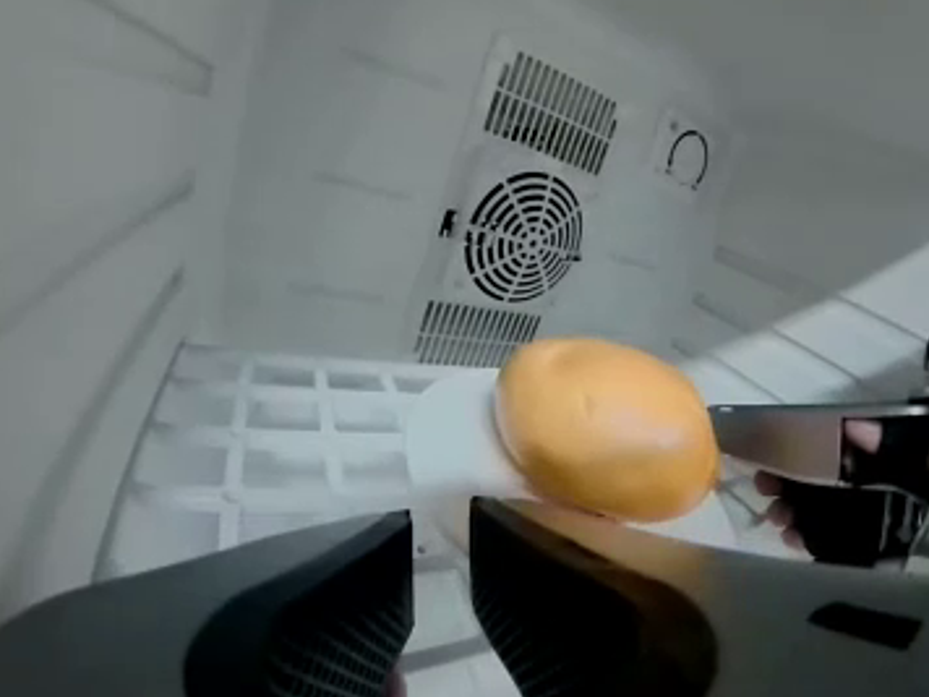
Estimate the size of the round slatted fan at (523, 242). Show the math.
Actual span ≈ 7.9 cm
Edges: (523, 173), (523, 301)
Apparent span = 301 - 173 = 128 px
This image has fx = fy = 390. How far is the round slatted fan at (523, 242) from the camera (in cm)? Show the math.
Distance from the camera = focal length · actual span / apparent span = 390 · 7.9 / 128 = 24.1 cm
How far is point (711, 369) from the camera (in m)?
0.275
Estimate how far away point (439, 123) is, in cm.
19.1
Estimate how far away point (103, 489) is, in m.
0.078
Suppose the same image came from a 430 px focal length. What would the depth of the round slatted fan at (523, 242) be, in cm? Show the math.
Distance from the camera = focal length · actual span / apparent span = 430 · 7.9 / 128 = 26.5 cm
